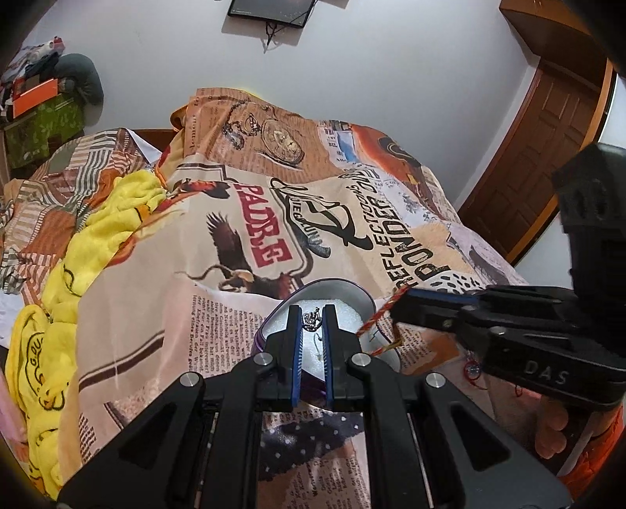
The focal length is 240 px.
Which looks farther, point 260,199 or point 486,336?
point 260,199

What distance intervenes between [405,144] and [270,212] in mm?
1630

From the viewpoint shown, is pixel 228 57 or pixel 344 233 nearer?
pixel 344 233

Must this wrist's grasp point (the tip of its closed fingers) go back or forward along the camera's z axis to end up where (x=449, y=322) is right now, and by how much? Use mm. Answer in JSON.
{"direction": "back", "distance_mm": 28}

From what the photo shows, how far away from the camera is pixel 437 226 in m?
0.329

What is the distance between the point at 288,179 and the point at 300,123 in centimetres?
31.4

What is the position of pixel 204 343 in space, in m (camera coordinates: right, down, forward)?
(-0.076, 0.063, 0.147)

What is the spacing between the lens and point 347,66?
41.84 inches

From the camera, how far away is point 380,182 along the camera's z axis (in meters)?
0.451

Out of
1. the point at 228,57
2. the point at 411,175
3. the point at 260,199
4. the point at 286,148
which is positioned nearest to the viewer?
the point at 260,199

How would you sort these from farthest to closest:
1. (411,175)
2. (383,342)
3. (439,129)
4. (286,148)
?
(439,129) > (411,175) > (286,148) > (383,342)

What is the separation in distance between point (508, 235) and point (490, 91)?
1.208m

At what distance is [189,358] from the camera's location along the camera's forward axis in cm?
13.5

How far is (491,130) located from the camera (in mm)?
1493

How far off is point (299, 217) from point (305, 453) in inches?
9.26

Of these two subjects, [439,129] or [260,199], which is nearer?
[260,199]

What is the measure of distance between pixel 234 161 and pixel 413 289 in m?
0.406

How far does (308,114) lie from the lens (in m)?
1.266

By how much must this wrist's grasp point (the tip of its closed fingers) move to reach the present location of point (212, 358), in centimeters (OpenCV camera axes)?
(-6.9, 3.8, 1.3)

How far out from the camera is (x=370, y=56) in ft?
3.360

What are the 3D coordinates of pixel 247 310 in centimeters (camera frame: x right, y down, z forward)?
(-5.3, 4.6, 18.3)

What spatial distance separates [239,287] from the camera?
0.193 metres

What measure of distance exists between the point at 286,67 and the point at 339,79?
319mm

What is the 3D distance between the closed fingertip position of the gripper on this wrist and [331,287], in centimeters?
6.8

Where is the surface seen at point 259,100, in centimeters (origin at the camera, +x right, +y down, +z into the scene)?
(-15.5, -44.0, 58.2)

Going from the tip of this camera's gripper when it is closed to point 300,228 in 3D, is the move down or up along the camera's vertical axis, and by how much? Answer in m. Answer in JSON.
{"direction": "up", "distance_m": 0.062}

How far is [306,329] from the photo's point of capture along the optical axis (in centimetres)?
16.6
